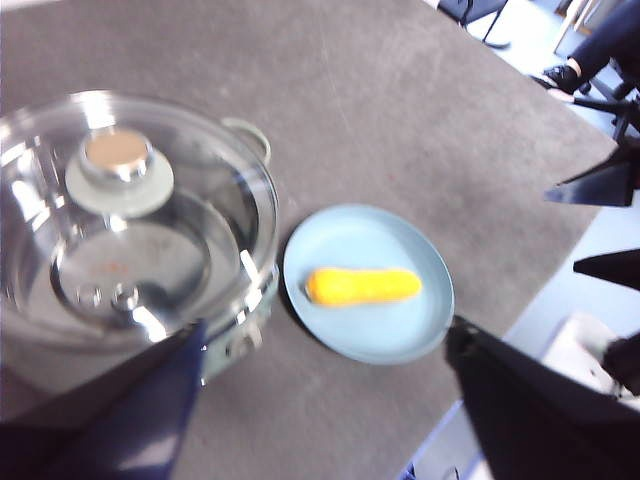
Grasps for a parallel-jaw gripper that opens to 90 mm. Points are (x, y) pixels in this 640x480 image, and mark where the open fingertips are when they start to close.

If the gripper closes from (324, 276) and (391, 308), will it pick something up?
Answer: No

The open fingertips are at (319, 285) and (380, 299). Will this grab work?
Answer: No

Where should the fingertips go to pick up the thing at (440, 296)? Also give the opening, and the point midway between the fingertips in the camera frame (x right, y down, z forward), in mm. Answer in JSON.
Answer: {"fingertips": [[361, 317], [389, 266]], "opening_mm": 80, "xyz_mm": [56, 58, 523]}

